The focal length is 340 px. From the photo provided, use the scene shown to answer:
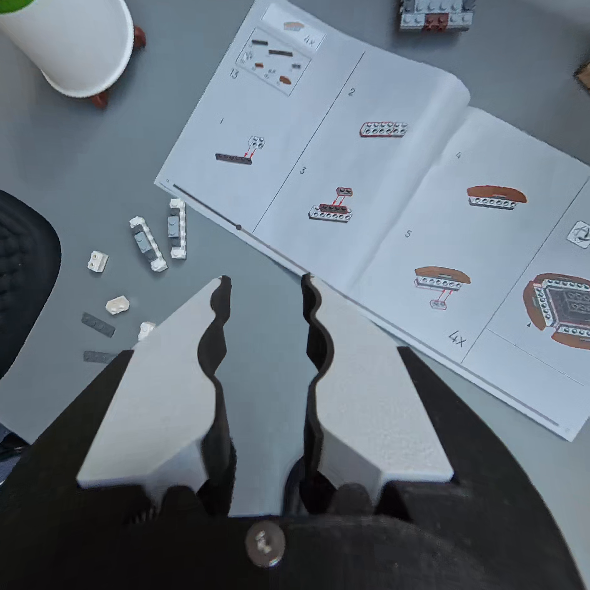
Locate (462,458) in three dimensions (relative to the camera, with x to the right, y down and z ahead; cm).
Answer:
(3.2, 3.2, 6.7)

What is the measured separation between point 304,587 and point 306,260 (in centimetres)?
23.8

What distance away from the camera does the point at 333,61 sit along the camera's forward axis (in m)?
0.278

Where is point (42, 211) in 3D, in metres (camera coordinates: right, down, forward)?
(-0.234, -0.075, 0.295)

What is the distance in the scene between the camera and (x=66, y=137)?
0.294 meters

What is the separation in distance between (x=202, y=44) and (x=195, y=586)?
354mm

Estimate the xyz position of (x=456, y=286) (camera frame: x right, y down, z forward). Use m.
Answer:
(0.123, -0.005, 0.271)

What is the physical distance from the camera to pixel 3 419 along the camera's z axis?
294 millimetres

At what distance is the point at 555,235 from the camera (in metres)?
0.267

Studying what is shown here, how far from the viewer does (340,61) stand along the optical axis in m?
0.277

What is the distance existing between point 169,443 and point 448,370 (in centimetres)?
25.2

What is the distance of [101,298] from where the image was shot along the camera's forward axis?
0.954 feet

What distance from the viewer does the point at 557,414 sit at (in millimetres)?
263

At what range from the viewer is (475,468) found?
6.5 cm

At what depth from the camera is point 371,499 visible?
0.206 ft

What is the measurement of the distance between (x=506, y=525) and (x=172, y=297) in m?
0.273
